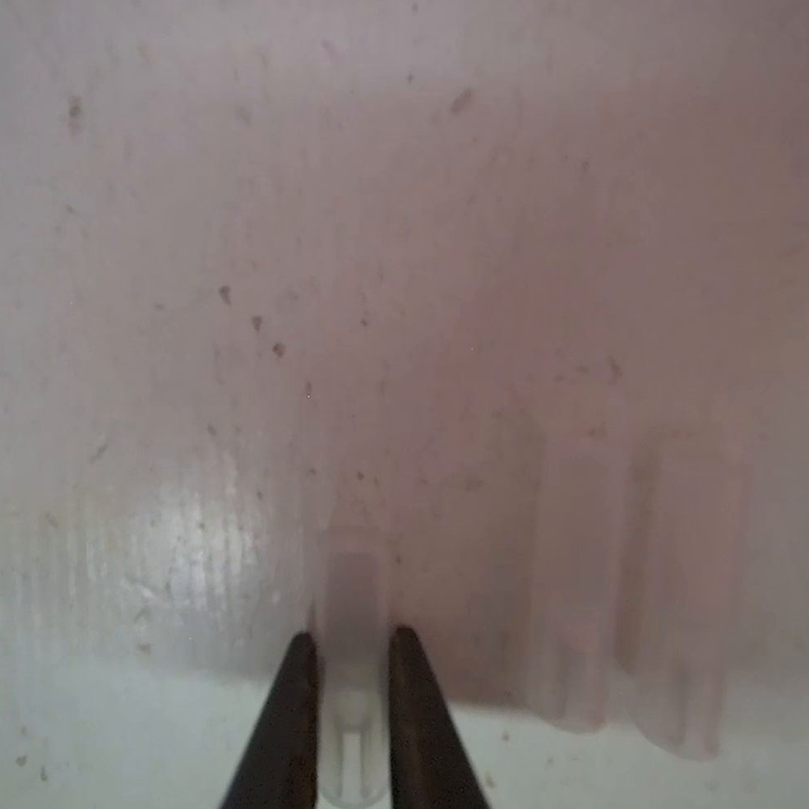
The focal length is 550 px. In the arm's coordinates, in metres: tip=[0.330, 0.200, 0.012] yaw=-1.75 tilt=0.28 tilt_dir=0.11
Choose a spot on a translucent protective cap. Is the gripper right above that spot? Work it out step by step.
Translucent protective cap: at (354, 603)
Spot straight below the gripper: (362, 658)
Offset right in the picture: about -0.002 m
Offset up in the picture: about 0.010 m
Picture right, in the arm's axes = (cos(yaw), sin(yaw)) = (cos(-1.75), sin(-1.75)) = (-0.178, -0.984)
Picture up, in the arm's axes = (-sin(yaw), cos(yaw)) = (0.984, -0.178)
Move = offset right * picture right + offset up * picture up = -0.002 * (-0.178, -0.984) + 0.010 * (0.984, -0.178) = (0.010, 0.000) m
New position = tip + move = (0.330, 0.200) + (0.010, 0.000) = (0.340, 0.200) m
Distance to move = sqrt(0.010^2 + 0.000^2) = 0.010 m
Lined up (within 0.02 m)? 0.010 < 0.02, so yes
